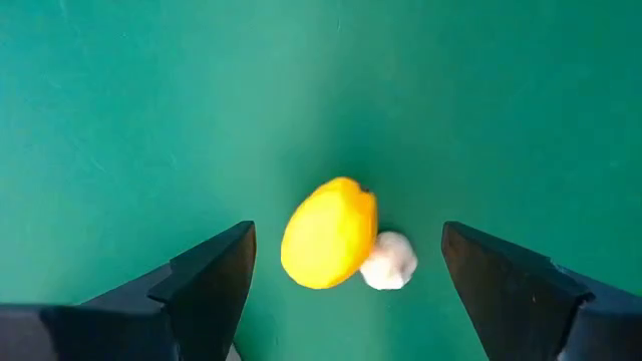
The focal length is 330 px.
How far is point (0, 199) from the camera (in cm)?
22.9
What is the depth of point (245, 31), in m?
0.197
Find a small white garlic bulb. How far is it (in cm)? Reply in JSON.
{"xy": [387, 262], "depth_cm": 19.4}
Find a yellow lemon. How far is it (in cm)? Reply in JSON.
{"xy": [329, 233], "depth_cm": 17.7}
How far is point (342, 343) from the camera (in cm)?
23.5
